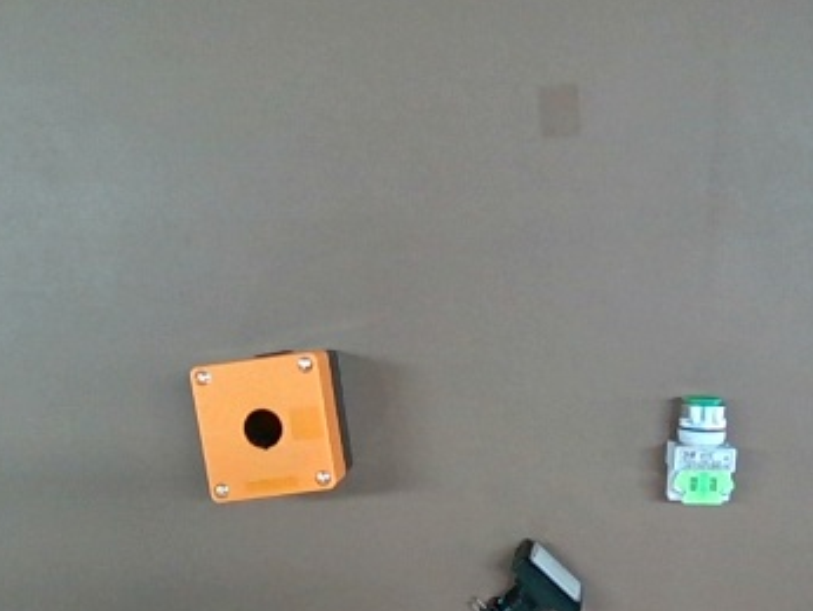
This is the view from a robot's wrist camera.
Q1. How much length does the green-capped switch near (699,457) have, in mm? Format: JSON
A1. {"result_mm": 64}

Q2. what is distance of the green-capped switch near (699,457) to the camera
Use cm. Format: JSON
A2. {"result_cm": 54.2}

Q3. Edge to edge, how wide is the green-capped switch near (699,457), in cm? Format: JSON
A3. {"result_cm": 3.9}

